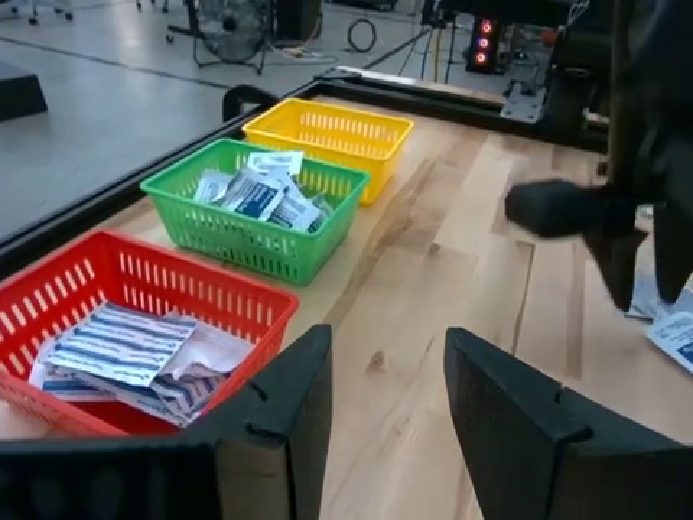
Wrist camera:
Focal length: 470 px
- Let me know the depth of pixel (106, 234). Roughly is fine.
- 30 centimetres
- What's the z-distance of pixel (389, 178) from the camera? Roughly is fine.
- 50 centimetres
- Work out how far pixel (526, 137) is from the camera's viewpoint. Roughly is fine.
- 66 centimetres
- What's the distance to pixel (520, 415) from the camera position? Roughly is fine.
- 7 centimetres
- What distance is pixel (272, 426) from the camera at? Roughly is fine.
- 6 centimetres
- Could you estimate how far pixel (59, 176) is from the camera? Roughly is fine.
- 221 centimetres
